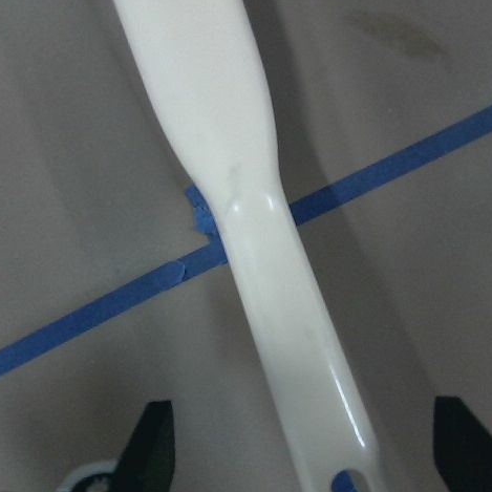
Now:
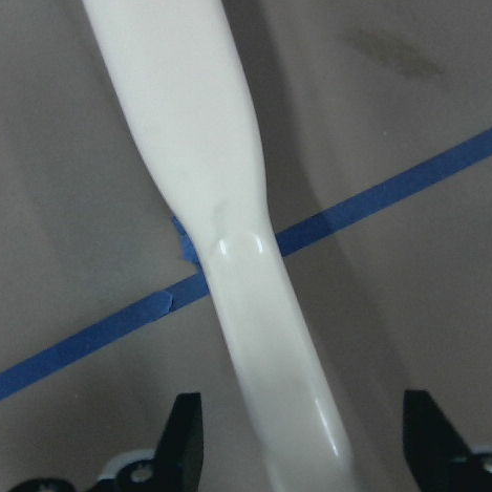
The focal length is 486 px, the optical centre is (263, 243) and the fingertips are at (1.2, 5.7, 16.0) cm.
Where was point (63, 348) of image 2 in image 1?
[80, 316]
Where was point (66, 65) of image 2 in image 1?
[86, 47]
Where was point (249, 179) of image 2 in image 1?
[262, 145]
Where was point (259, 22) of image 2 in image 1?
[270, 4]
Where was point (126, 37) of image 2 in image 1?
[148, 13]
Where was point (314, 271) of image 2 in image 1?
[323, 242]
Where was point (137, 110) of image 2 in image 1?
[155, 77]
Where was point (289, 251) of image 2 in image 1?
[298, 222]
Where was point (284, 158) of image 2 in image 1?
[293, 134]
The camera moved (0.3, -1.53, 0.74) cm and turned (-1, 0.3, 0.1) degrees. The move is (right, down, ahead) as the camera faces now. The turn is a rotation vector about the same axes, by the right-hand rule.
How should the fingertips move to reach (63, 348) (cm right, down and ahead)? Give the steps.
In image 1: (80, 316)
Lens distortion: small
With the camera's turn undone = (80, 316) rotated by (1, -0.3, -0.1) degrees = (78, 308)
Shift in y = 308 − 348 = -40 px
Pixels from centre = 308 − 243 = 65 px
Depth = (focal length × move down − pixels from centre × move ahead) / shift = (486 × (-1.53) − 65 × 0.74) / (-40) = (-743.58 − 48.1) / (-40) = -791.68 / (-40) = 19.8 cm
Right of the camera = (x − centre x) × depth / focal length = (63 − 263) × 19.8 / 486 = -8.1 cm
Down from the camera = (y − centre y) × depth / focal length = (348 − 243) × 19.8 / 486 = 4.3 cm
From the fingertips = (right, down, depth) − fingertips = (-8.1, 4.3, 19.8) − (1.2, 5.7, 16.0) = (-9.3, -1.4, 3.8) cm
If I closed now, would that point be between the fingertips? no
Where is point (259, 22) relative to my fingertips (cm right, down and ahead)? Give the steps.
In image 1: (270, 4)
Lens distortion: small
With the camera's turn undone = (270, 4) rotated by (1, -0.3, -0.1) degrees = (267, -7)
Shift in y = -7 − 22 = -29 px
Pixels from centre = -7 − 243 = -250 px
Depth = (focal length × move down − pixels from centre × move ahead) / shift = (486 × (-1.53) − (-250) × 0.74) / (-29) = (-743.58 − (-185)) / (-29) = -558.58 / (-29) = 19.3 cm
Right of the camera = (x − centre x) × depth / focal length = (259 − 263) × 19.3 / 486 = -0.2 cm
Down from the camera = (y − centre y) × depth / focal length = (22 − 243) × 19.3 / 486 = -8.8 cm
From the fingertips = (right, down, depth) − fingertips = (-0.2, -8.8, 19.3) − (1.2, 5.7, 16.0) = (-1.4, -14.5, 3.3) cm
If I closed now, would that point be between the fingertips? no
